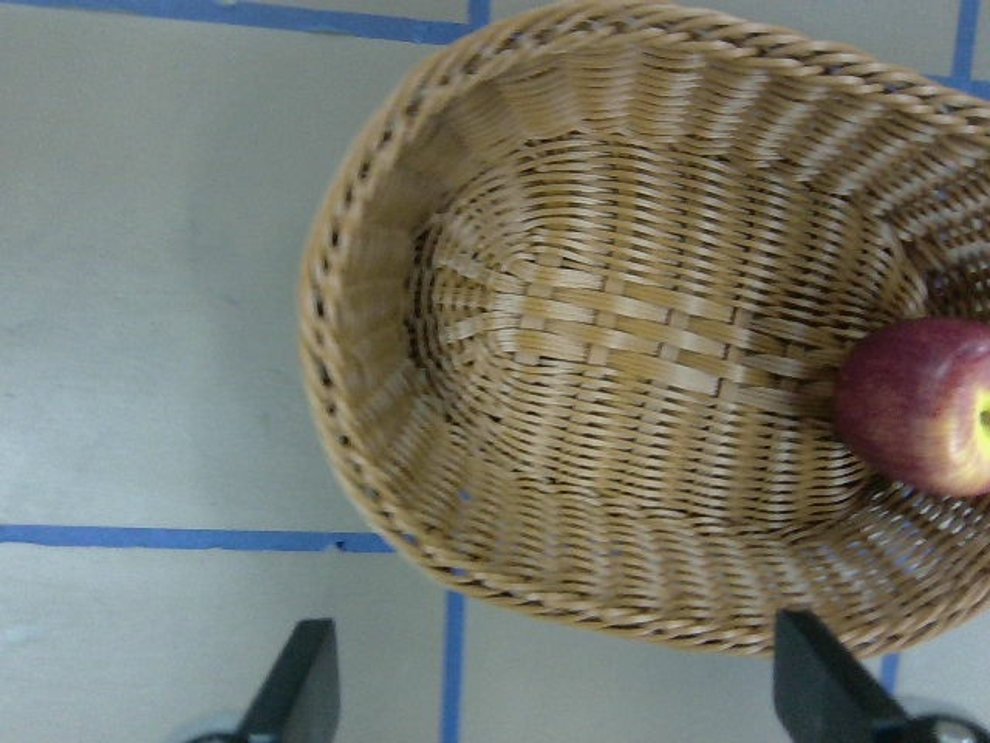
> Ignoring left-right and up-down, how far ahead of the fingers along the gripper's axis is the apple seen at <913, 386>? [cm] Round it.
15 centimeters
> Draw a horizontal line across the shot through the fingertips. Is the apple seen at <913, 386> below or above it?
above
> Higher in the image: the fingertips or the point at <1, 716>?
the fingertips
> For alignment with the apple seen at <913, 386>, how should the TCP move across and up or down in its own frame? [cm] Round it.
right 16 centimeters; up 4 centimeters
